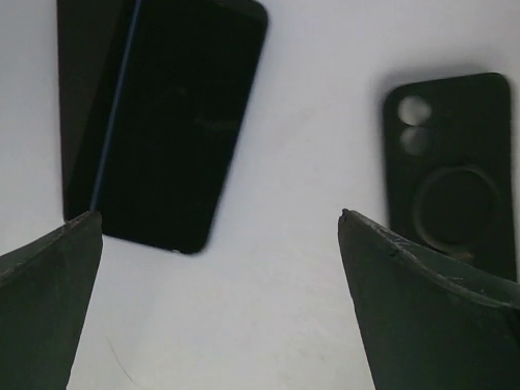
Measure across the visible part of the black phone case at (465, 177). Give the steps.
True size ≈ 7.5 cm
Endpoints: (385, 180), (511, 176)
Size in the image = √((511 - 385)² + (180 - 176)²) = 126 px
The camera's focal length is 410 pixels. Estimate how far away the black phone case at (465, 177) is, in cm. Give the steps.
Depth = focal length · true size / size in the image = 410 · 7.5 / 126 = 24.4 cm
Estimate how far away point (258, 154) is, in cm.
24.5
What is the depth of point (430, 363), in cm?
8.5
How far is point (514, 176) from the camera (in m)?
0.244
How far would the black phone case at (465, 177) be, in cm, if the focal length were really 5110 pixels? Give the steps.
Depth = focal length · true size / size in the image = 5110 · 7.5 / 126 = 304.2 cm
